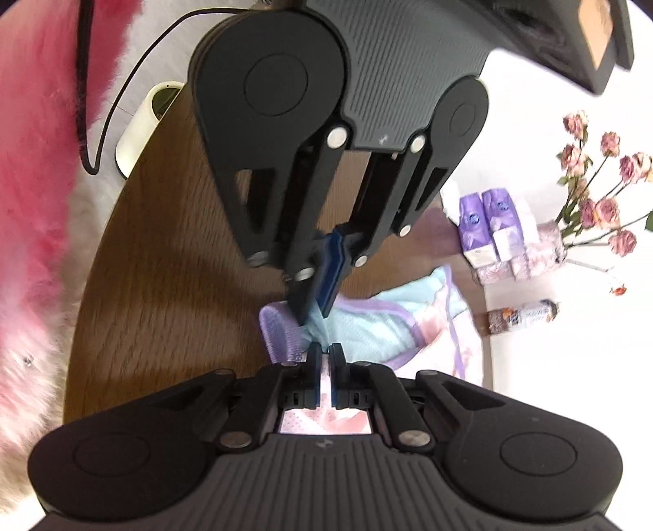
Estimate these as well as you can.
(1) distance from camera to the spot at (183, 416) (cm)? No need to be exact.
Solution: 6 centimeters
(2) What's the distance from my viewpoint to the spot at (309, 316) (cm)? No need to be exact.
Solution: 16 centimeters
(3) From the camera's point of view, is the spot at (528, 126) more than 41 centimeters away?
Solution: yes
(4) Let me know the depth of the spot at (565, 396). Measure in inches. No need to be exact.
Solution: 20 inches
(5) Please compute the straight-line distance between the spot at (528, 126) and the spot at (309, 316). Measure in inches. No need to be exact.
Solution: 44 inches
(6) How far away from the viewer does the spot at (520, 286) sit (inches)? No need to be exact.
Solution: 27 inches
